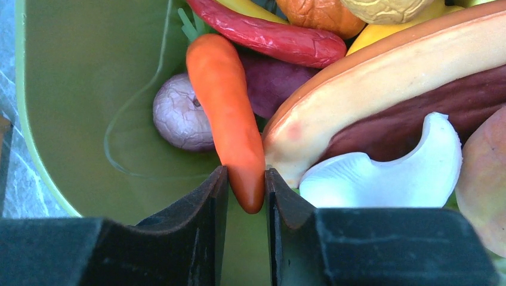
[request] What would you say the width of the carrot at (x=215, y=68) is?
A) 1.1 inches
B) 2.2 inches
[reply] A)
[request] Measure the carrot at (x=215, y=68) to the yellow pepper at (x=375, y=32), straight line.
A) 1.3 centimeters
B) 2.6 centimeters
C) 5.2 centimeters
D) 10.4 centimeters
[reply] D)
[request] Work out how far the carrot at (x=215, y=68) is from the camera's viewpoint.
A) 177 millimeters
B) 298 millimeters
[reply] A)
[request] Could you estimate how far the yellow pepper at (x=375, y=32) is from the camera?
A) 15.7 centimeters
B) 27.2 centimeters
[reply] A)
